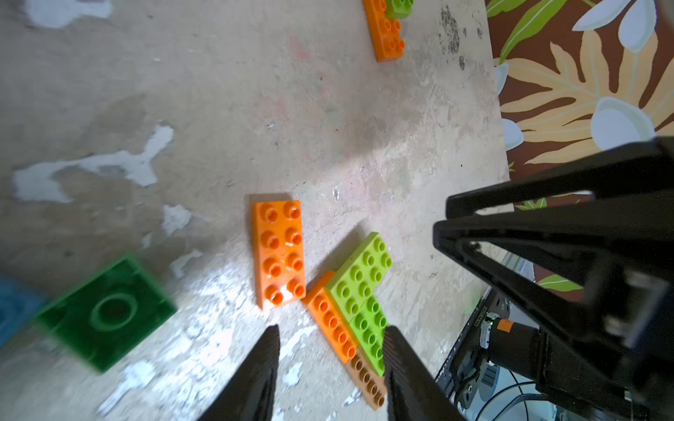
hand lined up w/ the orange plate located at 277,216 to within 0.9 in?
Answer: nope
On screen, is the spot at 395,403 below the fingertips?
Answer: yep
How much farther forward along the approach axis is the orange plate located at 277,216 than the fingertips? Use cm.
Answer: 7 cm
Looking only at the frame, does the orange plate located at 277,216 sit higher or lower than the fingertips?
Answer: higher
